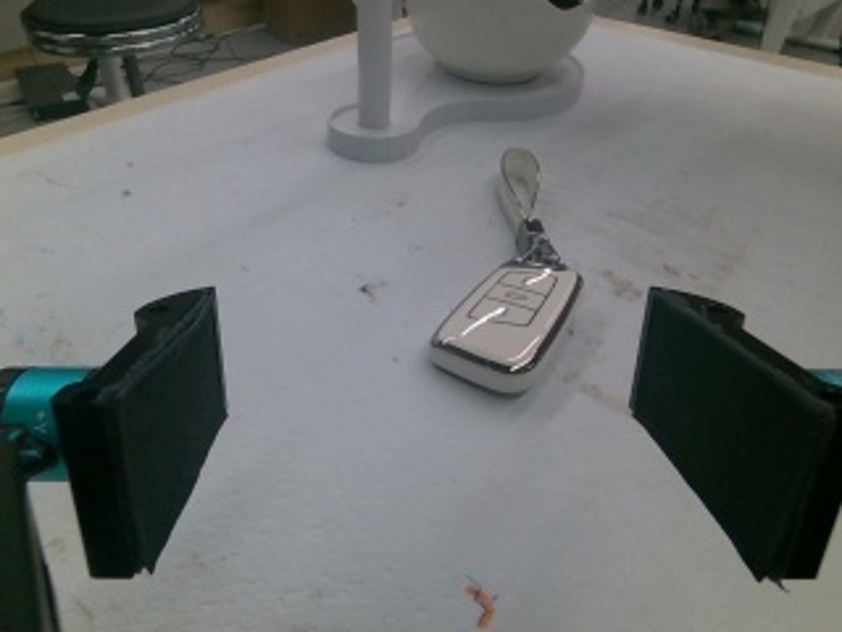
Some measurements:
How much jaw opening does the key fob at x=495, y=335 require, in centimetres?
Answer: I'd estimate 3.7 cm.
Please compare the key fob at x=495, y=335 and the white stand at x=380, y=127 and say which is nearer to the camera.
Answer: The nearer one is the key fob.
